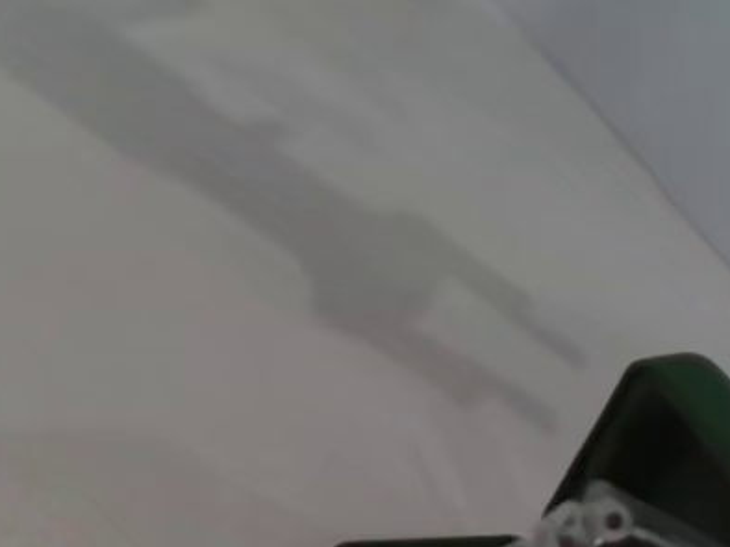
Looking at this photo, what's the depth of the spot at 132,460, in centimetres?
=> 24.2
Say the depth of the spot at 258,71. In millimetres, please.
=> 442
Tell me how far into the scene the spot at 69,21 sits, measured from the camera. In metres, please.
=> 0.389
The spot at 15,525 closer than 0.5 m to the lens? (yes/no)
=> yes
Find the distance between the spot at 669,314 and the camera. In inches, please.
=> 18.6
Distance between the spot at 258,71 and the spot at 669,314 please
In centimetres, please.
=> 19.8
